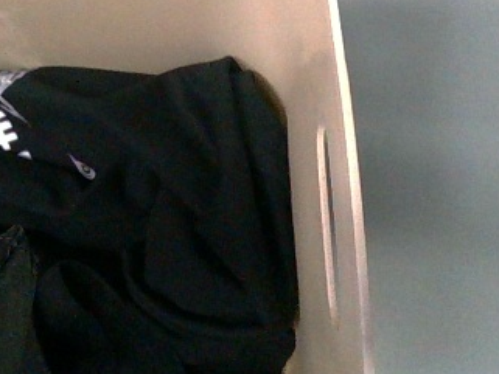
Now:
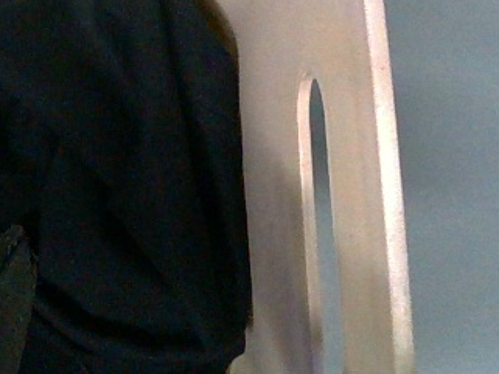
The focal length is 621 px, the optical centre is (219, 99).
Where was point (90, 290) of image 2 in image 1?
[183, 291]
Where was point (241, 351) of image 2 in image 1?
[292, 346]
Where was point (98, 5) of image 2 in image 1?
[188, 90]
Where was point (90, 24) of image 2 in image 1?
[183, 102]
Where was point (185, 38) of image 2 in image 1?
[249, 111]
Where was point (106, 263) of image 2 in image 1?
[194, 270]
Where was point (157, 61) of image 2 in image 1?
[230, 127]
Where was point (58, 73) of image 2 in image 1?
[161, 136]
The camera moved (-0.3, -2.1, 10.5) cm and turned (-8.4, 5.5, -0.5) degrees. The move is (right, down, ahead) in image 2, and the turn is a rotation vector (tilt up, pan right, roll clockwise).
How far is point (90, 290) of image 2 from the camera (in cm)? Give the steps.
In image 1: (183, 291)
Lens distortion: small
Corrected for the turn = (183, 291) rotated by (8.4, -5.5, 0.5) degrees = (124, 196)
Parallax in y = 196 - 290 = -94 px
Pixels from centre = 196 - 99 = 97 px
Depth = (focal length · move down - pixels from centre · move ahead) / parallax = (621 · (-2.1) - 97 · 10.5) / (-94) = (-1304.1 - 1018.5) / (-94) = -2322.6 / (-94) = 24.7 cm
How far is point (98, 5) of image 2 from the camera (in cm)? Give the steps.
In image 1: (188, 90)
Lens distortion: small
Corrected for the turn = (188, 90) rotated by (8.4, -5.5, 0.5) degrees = (127, -3)
Parallax in x = 127 - 98 = 29 px
Pixels from centre = 127 - 219 = -92 px
Depth = (focal length · move right - pixels from centre · move ahead) / parallax = (621 · (-0.3) - (-92) · 10.5) / 29 = (-186.3 - (-966)) / 29 = 779.7 / 29 = 26.9 cm
